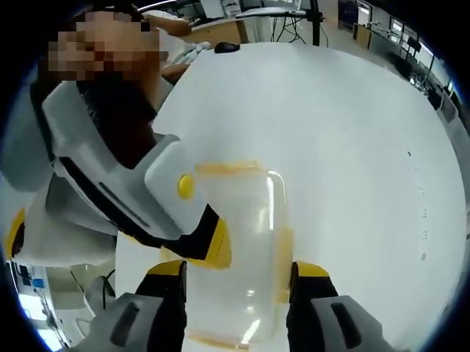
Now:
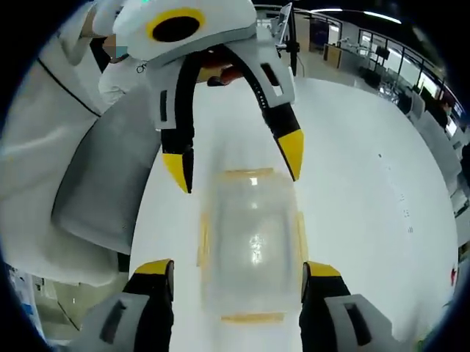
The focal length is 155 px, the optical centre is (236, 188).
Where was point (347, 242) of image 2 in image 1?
[349, 262]
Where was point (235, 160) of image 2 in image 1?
[230, 142]
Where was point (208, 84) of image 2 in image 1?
[216, 51]
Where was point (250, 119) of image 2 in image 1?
[256, 91]
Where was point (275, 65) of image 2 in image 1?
moved
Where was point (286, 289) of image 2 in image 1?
[264, 302]
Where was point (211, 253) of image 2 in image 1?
hidden
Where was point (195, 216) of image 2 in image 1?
hidden
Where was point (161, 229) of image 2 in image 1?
hidden
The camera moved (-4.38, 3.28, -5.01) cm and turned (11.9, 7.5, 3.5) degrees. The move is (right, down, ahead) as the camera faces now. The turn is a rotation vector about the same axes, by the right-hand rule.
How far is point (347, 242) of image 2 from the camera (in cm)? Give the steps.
Same point in image 1: (349, 262)
Lens distortion: too large to triangulate
Depth ≈ 19.6 cm
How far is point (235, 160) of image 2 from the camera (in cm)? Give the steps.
Same point in image 1: (230, 142)
Lens distortion: small
With the camera's turn undone = (230, 142) rotated by (-11.9, -7.5, -3.5) degrees = (208, 176)
Shift in x = 208 − 235 = -27 px
Pixels from centre = 208 − 236 = -28 px
Depth = (focal length × move right − pixels from centre × move ahead) / shift = (155 × (-4.38) − (-28) × (-5.01)) / (-27) = (-678.9 − 140.28) / (-27) = -819.18 / (-27) = 30.3 cm
